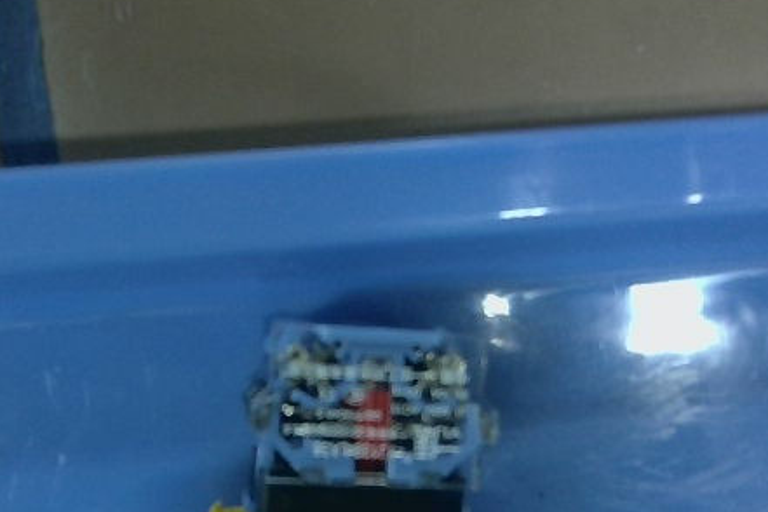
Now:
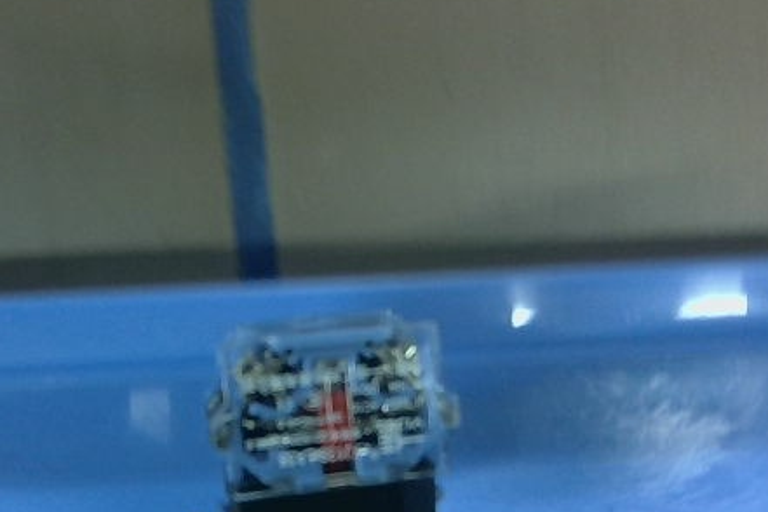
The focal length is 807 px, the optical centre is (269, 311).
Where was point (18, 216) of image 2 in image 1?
out of view
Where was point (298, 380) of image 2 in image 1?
moved
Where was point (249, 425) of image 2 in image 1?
moved
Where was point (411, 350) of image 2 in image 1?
moved
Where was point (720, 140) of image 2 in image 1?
out of view
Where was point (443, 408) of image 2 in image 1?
moved
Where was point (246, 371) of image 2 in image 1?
moved
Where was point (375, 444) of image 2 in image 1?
moved
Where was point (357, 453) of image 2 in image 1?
moved
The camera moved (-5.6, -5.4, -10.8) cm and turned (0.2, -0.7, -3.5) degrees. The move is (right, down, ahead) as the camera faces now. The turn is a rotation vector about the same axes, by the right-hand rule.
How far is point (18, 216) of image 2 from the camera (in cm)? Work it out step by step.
Match in image 1: out of view, so can't triangulate
Estimated depth ≈ 24.1 cm
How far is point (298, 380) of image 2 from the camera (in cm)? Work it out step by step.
Match in image 1: it moved, so can't triangulate
Estimated depth ≈ 13.6 cm
